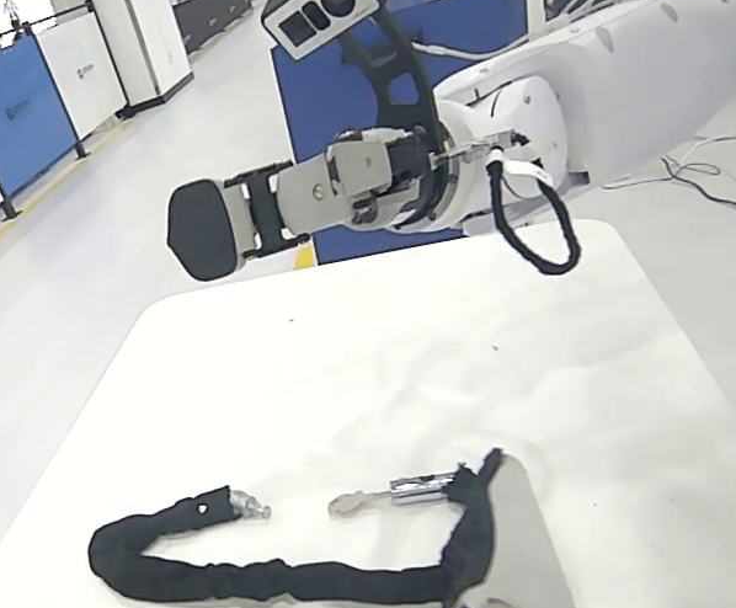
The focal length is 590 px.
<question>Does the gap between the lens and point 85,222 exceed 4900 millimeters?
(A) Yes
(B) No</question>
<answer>B</answer>
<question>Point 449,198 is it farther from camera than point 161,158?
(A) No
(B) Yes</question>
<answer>A</answer>
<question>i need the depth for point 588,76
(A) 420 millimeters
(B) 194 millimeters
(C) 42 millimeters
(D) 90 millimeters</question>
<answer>A</answer>
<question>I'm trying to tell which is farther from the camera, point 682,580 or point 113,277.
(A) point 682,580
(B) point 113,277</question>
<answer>B</answer>
